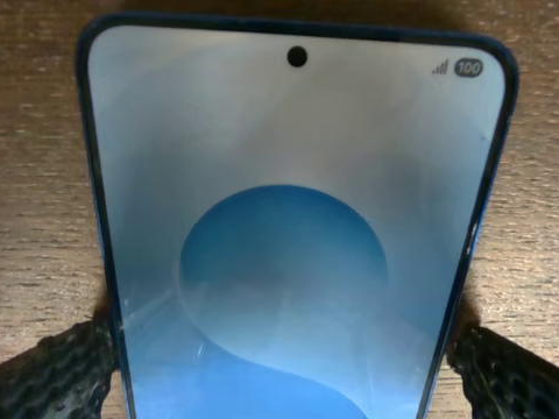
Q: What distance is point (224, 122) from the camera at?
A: Roughly 2.6 in.
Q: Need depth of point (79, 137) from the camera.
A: Roughly 3.1 in.
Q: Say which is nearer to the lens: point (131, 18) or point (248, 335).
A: Point (131, 18).
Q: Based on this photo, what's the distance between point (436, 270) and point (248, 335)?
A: Roughly 1.7 in.
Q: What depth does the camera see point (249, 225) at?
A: Roughly 2.9 in.
